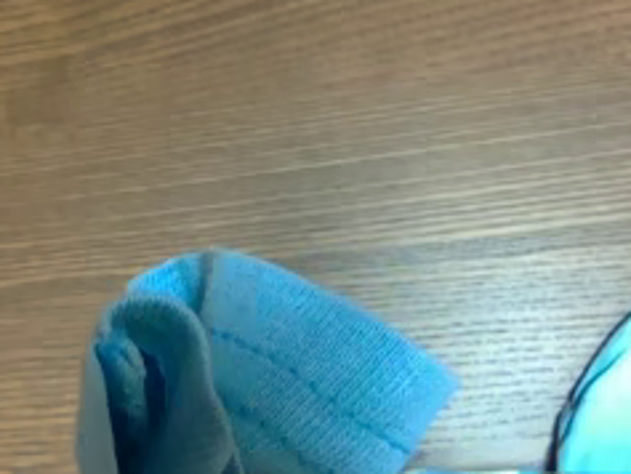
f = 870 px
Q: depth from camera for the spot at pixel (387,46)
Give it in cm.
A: 44.1 centimetres
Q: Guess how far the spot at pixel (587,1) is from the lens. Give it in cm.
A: 44.4 centimetres
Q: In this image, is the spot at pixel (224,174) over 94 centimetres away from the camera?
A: no
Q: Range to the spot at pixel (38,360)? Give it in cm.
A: 40.7 centimetres
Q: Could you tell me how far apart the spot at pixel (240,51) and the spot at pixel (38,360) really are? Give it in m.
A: 0.186 metres
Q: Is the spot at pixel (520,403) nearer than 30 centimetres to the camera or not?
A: no
